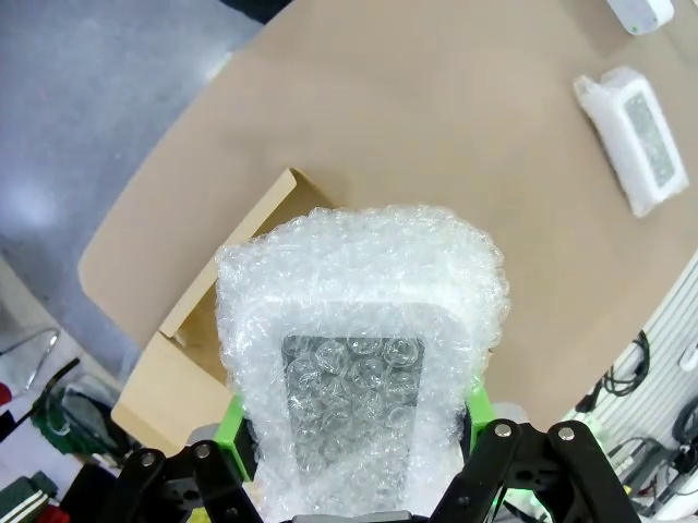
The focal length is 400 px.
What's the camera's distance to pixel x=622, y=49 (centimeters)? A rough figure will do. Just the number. 36
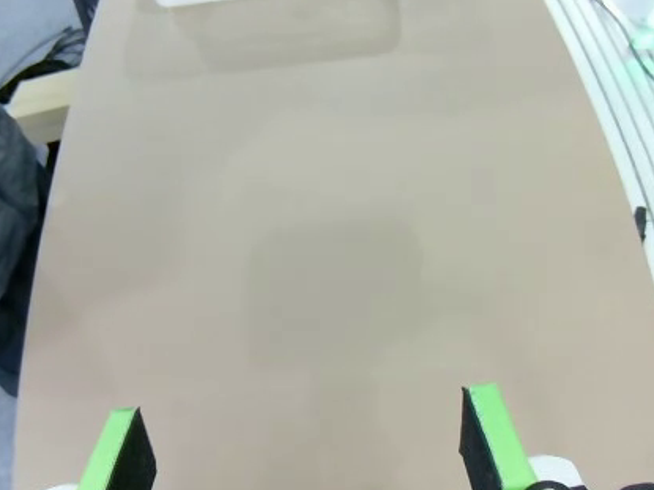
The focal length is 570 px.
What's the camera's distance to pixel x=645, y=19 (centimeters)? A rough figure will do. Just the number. 79
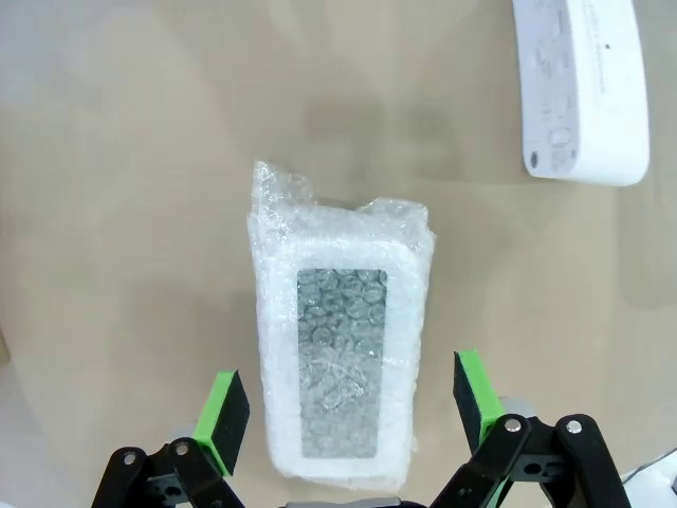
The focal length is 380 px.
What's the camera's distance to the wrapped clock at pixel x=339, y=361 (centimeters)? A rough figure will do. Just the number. 18
